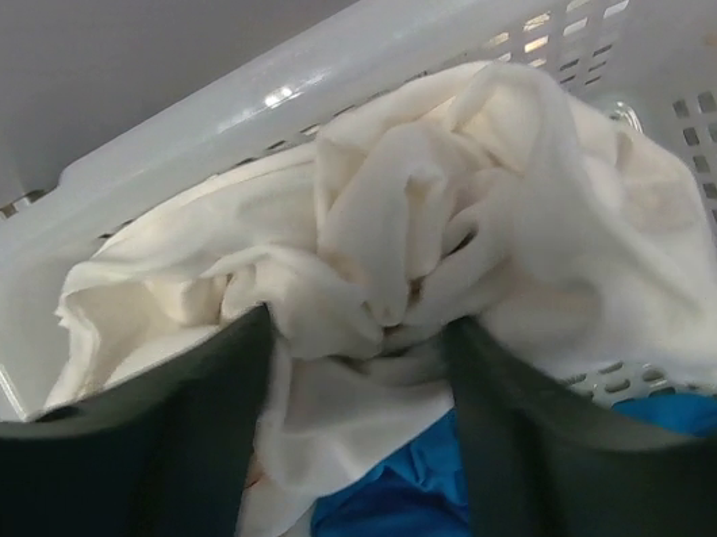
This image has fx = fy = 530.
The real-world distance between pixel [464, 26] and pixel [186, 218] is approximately 3 inches.
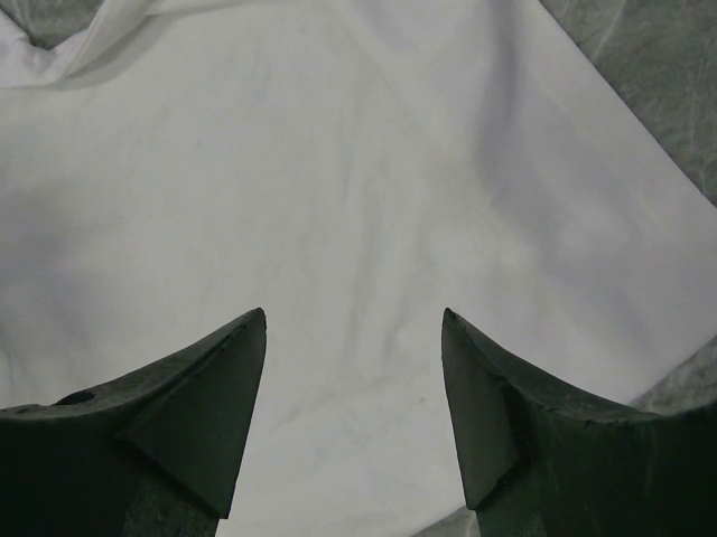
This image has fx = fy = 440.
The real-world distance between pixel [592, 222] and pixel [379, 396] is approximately 7 inches.
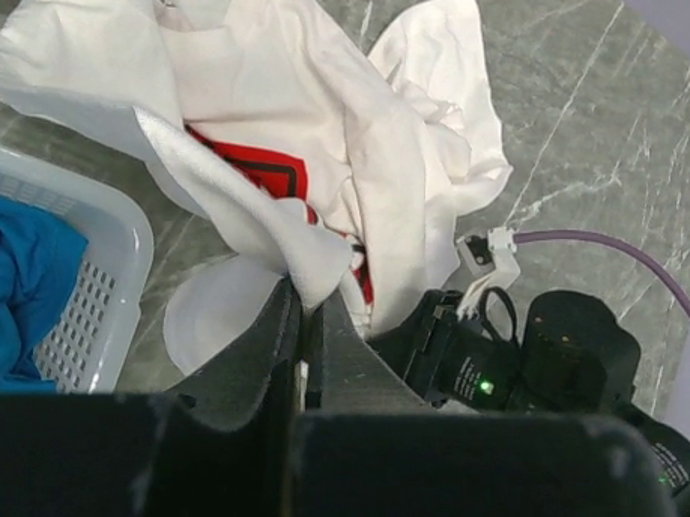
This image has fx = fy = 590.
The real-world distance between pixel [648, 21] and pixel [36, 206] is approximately 28 inches.
